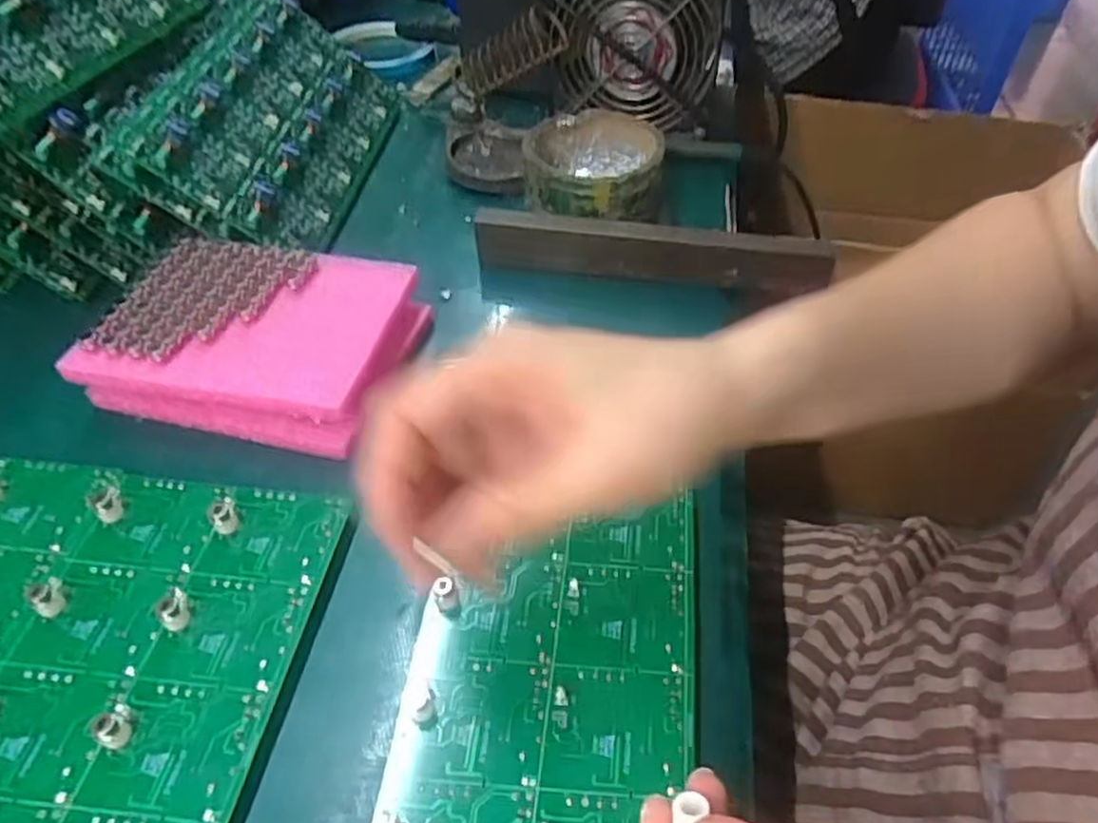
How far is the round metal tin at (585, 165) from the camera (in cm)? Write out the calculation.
Edges: (523, 159), (664, 159)
True span ≈ 9.1 cm
Span in pixels = 664 − 523 = 141 px
Focal length ≈ 730 px
Distance = focal length × true span ÷ span in pixels = 730 × 9.1 ÷ 141 = 47.1 cm
